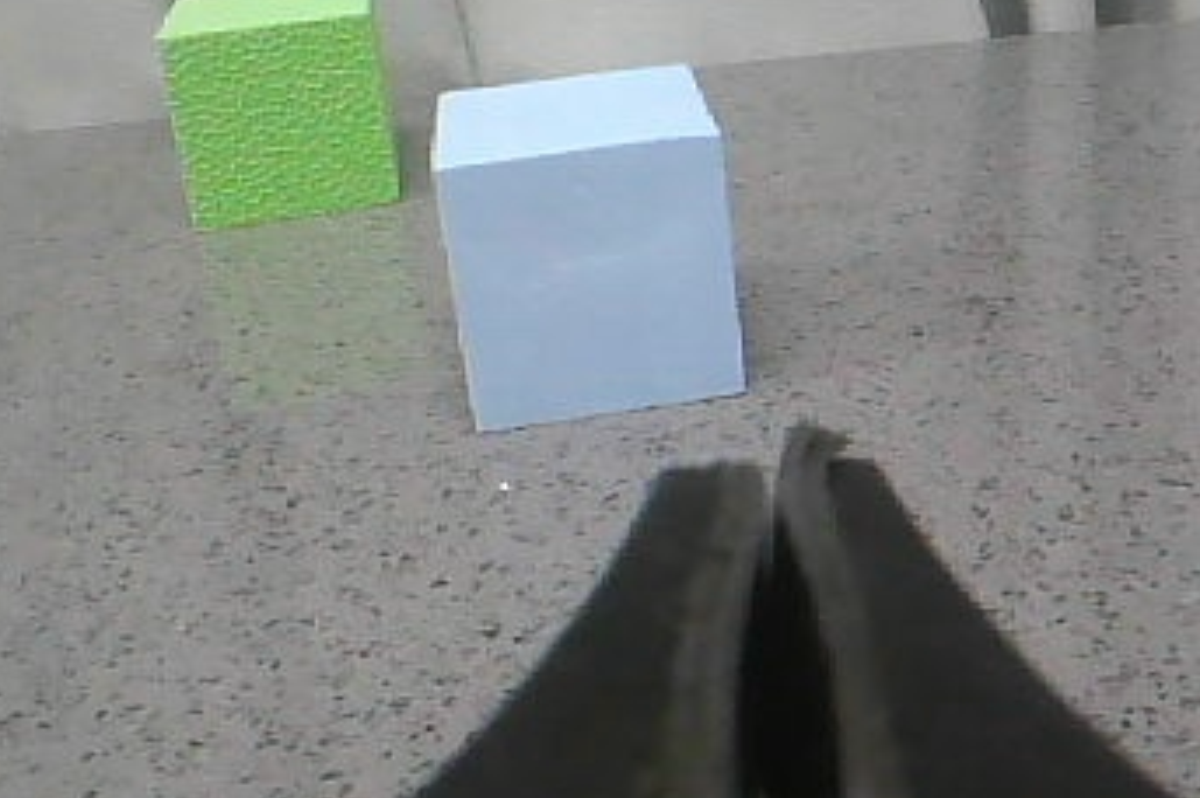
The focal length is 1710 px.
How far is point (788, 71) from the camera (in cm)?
62.7
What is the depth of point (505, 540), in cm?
32.7
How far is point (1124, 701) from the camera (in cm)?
26.4
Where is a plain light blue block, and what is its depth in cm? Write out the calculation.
Position in the image: (582, 246)
Endpoints: (568, 80), (612, 413)
Size in pixels = √((612 - 568)² + (413 - 80)²) = 336 px
Physical size ≈ 7.8 cm
Depth = focal length × physical size / size in pixels = 1710 × 7.8 / 336 = 39.7 cm
